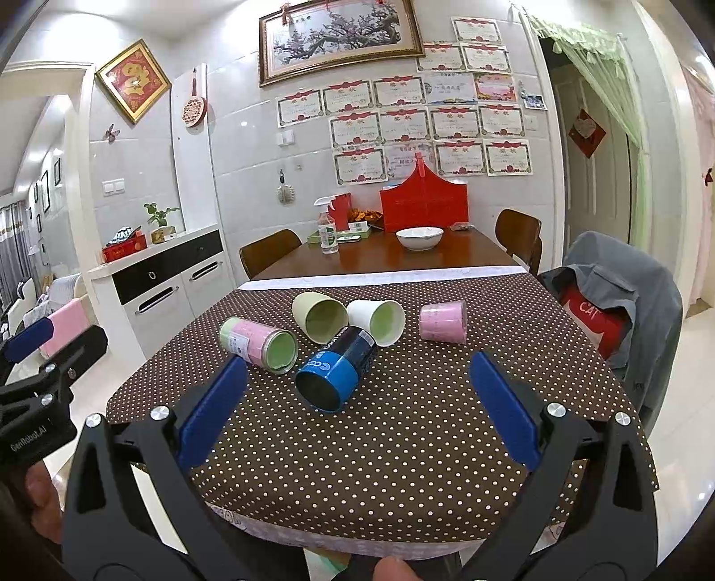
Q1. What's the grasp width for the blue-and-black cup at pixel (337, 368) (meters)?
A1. about 0.063 m

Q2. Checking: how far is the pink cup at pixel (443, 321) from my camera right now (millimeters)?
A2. about 390 mm

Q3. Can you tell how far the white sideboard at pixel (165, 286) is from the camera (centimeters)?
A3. about 119.0 cm

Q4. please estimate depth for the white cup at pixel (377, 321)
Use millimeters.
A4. about 443 mm

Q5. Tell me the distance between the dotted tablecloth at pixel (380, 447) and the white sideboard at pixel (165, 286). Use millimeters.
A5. about 1406 mm

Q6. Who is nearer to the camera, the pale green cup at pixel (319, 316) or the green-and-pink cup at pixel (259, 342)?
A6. the green-and-pink cup

